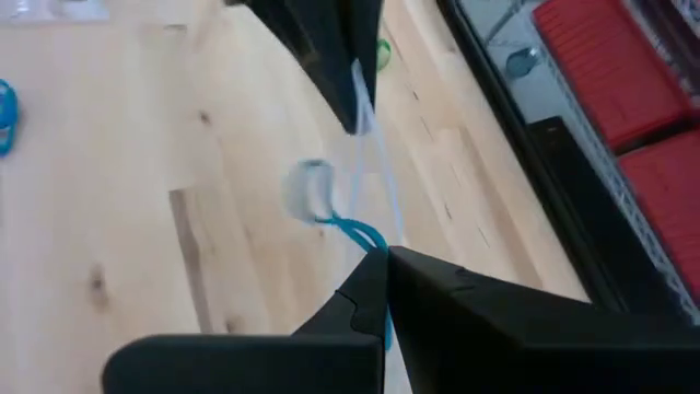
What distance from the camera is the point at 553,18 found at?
1176 millimetres

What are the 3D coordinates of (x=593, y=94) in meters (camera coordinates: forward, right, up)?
(1.107, 0.764, 0.330)

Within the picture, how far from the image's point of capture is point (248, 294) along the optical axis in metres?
0.249

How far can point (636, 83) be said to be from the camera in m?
1.034

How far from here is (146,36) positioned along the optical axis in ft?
0.974

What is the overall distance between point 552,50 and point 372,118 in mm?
1318

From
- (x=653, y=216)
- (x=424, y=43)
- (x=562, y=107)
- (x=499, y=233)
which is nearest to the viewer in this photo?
(x=499, y=233)

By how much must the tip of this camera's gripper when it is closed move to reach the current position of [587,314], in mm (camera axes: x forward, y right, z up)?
(-59, 23, 2)

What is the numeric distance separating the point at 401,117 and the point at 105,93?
26.0cm

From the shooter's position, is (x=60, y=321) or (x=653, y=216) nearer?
(x=60, y=321)

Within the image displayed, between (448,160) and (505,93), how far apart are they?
0.423ft

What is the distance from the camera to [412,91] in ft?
1.274

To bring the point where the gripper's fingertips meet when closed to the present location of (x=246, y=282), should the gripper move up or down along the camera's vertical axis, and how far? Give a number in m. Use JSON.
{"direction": "down", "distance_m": 0.041}

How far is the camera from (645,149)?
1021 mm

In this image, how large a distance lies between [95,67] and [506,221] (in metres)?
0.392

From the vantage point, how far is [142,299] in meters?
0.225

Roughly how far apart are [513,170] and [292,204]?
26.0 centimetres

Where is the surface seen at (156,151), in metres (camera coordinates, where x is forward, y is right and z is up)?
(0.264, -0.146, 0.036)

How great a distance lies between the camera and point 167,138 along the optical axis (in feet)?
0.889

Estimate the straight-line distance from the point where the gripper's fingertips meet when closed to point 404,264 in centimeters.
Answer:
2.1

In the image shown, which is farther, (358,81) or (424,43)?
(424,43)

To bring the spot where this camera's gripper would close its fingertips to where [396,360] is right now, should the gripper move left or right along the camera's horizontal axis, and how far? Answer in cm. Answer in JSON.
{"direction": "right", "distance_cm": 2.4}

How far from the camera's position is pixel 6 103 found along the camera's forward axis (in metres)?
0.233

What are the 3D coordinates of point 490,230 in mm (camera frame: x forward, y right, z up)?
(354, 139, -31)

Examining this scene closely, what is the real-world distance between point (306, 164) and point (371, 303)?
0.805 ft

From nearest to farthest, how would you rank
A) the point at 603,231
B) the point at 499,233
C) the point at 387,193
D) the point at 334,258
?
the point at 334,258 → the point at 387,193 → the point at 499,233 → the point at 603,231

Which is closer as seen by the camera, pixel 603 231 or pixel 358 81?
pixel 358 81
